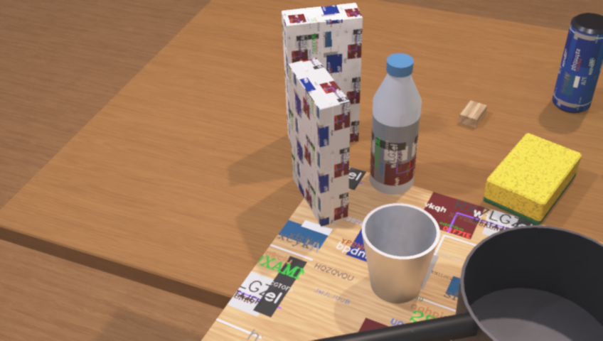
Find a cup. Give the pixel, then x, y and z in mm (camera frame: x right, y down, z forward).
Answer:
(399, 239), at (108, 76, 799)

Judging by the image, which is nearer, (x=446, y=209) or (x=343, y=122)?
(x=343, y=122)

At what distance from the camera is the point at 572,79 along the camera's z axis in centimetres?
99.1

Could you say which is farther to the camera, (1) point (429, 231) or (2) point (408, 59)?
(2) point (408, 59)

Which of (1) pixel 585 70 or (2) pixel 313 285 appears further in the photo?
(1) pixel 585 70

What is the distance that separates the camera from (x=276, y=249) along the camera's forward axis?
2.772 feet

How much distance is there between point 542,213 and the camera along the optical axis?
0.850 metres

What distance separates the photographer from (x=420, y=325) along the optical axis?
0.631 metres

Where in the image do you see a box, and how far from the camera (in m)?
(320,140), 0.783 m

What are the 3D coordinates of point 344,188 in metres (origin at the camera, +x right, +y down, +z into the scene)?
(0.050, 0.021, 0.844)

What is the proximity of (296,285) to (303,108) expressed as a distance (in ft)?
0.648

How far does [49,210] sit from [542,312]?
0.594m

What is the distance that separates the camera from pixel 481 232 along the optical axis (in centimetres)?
85.7

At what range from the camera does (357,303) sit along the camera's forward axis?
0.782 metres

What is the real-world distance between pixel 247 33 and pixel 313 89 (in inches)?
18.56

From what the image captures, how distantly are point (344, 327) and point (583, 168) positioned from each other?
40.3 cm

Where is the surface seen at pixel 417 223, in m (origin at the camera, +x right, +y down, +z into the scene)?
(0.124, 0.057, 0.777)

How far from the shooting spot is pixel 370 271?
0.771m

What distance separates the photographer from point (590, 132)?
994 millimetres
